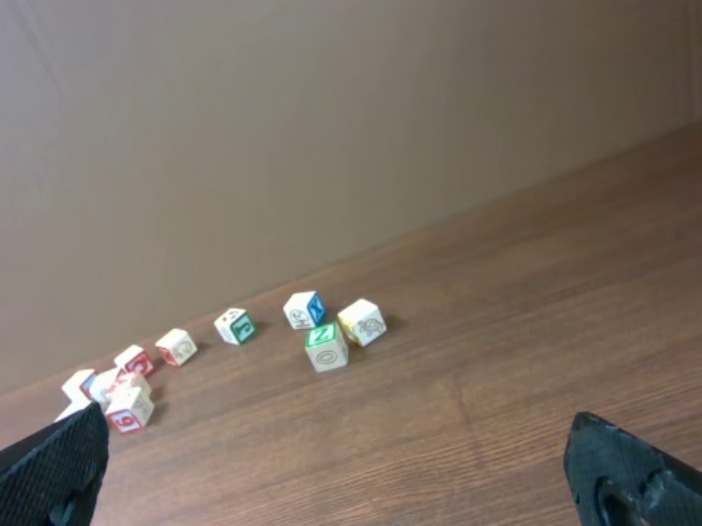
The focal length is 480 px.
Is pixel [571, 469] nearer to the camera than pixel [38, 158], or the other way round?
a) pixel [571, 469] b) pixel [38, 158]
a) pixel [571, 469]
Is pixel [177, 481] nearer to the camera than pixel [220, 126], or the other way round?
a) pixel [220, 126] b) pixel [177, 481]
b) pixel [177, 481]
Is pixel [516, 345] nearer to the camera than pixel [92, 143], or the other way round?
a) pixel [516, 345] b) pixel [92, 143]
a) pixel [516, 345]
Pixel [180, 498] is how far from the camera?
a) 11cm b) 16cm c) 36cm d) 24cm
c) 36cm
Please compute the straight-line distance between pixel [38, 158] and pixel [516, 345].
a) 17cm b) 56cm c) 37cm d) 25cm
b) 56cm
